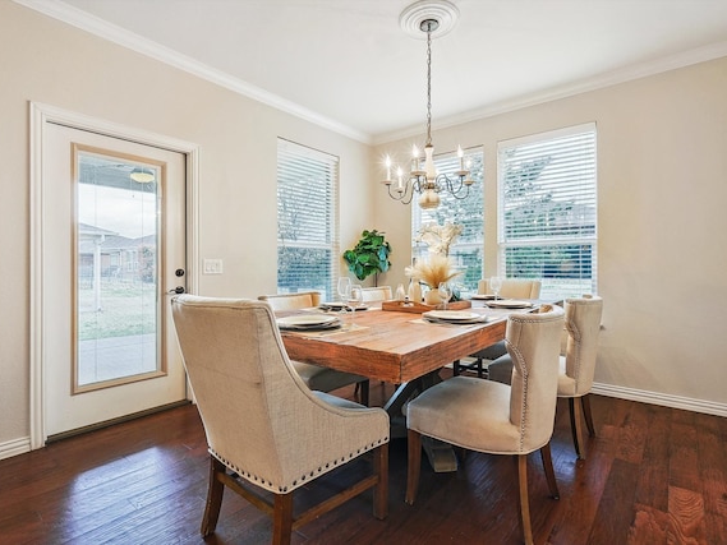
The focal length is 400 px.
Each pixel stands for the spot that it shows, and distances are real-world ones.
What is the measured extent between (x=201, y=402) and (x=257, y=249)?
231 cm

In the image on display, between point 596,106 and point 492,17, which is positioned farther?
point 596,106

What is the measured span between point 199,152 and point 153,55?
0.71 metres

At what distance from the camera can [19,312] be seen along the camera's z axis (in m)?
2.33

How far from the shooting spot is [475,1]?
234 cm

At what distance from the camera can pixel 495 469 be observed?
2089 millimetres

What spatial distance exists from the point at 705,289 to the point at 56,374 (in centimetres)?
450

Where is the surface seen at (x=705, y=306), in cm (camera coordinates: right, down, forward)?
(253, 25, 288)

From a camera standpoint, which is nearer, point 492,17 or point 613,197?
point 492,17

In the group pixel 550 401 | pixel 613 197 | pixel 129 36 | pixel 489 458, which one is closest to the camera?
pixel 550 401

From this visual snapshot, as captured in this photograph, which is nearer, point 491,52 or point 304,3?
point 304,3

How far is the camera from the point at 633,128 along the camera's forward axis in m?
3.19

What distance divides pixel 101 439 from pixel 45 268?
44.0 inches

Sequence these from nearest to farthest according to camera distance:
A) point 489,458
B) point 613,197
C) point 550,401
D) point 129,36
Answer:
point 550,401, point 489,458, point 129,36, point 613,197

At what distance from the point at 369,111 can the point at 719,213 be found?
10.1 ft

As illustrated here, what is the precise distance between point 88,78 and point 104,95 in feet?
0.38

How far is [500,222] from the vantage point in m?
3.91

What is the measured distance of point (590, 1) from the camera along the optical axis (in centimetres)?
235

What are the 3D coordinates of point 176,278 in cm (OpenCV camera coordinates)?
(-145, 5, 310)

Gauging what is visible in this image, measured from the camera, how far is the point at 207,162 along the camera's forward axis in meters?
3.22

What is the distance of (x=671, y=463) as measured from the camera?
6.93 ft

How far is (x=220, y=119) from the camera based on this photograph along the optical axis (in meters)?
3.32

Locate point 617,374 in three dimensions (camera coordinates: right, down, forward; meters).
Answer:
(2.12, 0.85, 3.26)
